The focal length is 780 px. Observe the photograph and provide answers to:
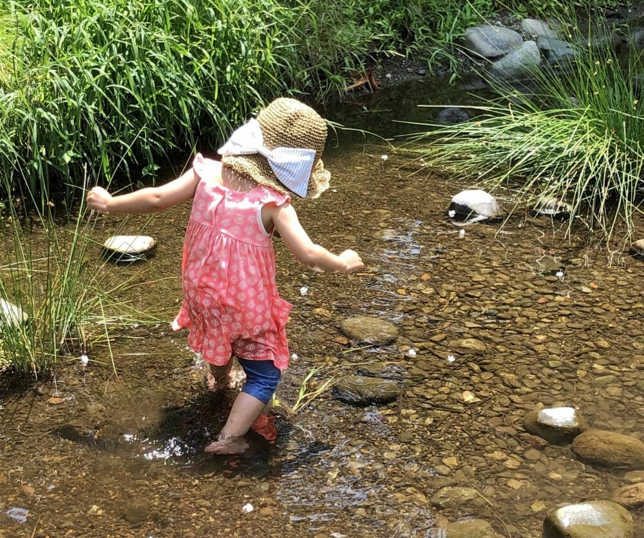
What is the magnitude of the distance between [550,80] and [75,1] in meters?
3.73

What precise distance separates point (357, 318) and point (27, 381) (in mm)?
1421

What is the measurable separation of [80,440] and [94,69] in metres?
2.53

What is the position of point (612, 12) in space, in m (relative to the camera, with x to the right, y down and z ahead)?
(3.30, -2.91, 8.86)

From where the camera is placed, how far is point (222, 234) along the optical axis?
255cm

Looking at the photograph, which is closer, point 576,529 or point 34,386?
point 576,529

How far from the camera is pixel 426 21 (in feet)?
25.5

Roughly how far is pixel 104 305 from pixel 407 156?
2.78 meters

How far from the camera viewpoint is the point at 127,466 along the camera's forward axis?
8.53 feet

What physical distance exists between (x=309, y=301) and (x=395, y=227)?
3.28 ft

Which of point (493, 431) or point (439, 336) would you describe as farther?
point (439, 336)

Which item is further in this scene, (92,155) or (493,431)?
(92,155)

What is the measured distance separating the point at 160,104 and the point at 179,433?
247 centimetres

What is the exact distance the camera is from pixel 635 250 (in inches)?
164

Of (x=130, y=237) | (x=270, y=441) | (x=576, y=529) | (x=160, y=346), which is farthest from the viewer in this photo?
(x=130, y=237)

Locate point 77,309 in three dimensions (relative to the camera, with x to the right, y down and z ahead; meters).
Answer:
(-0.98, 0.16, 3.12)

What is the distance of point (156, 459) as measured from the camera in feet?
8.67

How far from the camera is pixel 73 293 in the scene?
3.05 meters

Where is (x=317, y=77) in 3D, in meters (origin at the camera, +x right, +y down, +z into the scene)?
(-0.04, -1.58, 6.45)

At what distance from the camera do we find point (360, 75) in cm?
696

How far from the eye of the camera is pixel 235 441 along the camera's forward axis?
269 cm

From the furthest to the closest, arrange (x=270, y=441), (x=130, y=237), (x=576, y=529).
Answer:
(x=130, y=237) → (x=270, y=441) → (x=576, y=529)

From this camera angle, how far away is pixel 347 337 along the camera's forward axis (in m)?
3.42
